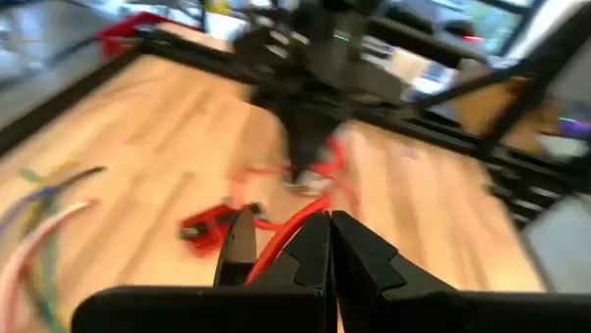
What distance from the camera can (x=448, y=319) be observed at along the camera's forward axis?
35 mm

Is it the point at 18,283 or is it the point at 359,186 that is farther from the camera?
the point at 359,186

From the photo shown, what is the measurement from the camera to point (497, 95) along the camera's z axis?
1.27 m

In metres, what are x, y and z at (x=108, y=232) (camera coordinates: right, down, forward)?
(-0.197, 0.070, 0.329)

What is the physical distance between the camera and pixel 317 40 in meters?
0.26

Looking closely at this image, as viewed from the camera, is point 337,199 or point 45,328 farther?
point 337,199

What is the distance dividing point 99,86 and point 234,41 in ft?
1.19

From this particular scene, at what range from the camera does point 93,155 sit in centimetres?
40.0

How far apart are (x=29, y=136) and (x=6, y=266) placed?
0.621 ft

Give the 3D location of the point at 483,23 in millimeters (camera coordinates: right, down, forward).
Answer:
(1771, -1347, 2979)

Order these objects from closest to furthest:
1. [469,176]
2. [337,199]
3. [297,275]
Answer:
[297,275], [337,199], [469,176]

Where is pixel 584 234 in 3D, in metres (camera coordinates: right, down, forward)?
(1.793, 0.422, 1.948)

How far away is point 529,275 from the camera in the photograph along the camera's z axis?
1.500 ft

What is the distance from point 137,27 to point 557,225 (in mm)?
2960

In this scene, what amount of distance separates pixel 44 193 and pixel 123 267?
0.13 meters

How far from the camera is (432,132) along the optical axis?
677mm

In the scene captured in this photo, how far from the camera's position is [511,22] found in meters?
2.89

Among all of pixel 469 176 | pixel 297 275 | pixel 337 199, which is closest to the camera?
pixel 297 275

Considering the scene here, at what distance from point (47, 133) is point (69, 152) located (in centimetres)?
4.6

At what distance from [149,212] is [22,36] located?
2399mm

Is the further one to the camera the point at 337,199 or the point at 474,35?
the point at 474,35

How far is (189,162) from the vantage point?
1.441ft

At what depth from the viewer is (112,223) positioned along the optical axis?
13.31 inches
